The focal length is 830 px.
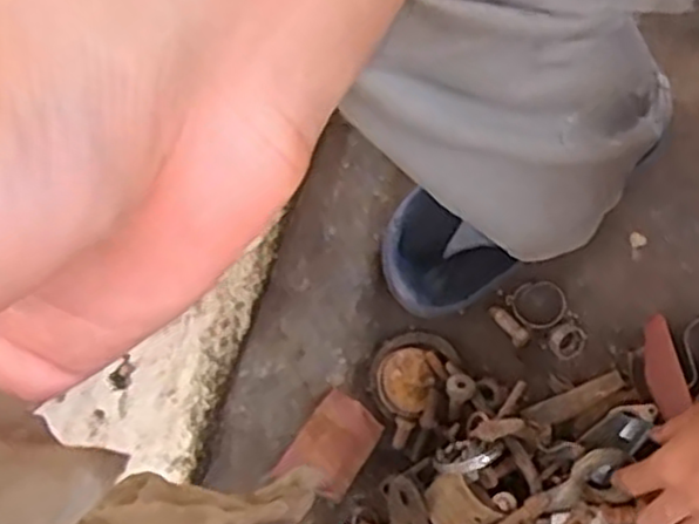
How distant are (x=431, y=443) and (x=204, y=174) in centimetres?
52.2

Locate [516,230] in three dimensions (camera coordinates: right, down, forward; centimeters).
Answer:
(10.4, -2.0, 50.8)

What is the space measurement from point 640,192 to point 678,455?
0.868ft

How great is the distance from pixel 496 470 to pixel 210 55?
50.4 cm

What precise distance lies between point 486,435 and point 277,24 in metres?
0.483

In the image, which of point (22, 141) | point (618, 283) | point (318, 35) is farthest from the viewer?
point (618, 283)

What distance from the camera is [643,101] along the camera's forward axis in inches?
20.70

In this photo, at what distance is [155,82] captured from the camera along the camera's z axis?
128 mm

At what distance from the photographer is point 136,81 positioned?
125mm

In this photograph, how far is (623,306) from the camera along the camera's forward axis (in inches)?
24.87

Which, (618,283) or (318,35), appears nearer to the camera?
(318,35)

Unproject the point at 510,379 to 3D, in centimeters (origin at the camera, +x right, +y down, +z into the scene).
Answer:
(12.7, 9.2, 63.9)

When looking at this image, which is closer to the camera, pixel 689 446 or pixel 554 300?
pixel 689 446

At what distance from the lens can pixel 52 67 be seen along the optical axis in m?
0.119

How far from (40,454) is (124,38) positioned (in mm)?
67

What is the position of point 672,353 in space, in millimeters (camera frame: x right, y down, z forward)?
(243, 69, 591)

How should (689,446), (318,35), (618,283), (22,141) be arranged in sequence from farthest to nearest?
(618,283)
(689,446)
(318,35)
(22,141)

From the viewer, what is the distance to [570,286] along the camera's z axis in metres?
0.645

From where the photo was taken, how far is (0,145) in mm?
116

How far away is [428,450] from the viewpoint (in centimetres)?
63.2

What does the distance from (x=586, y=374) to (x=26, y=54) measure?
56.4 cm

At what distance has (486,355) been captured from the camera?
25.38 inches
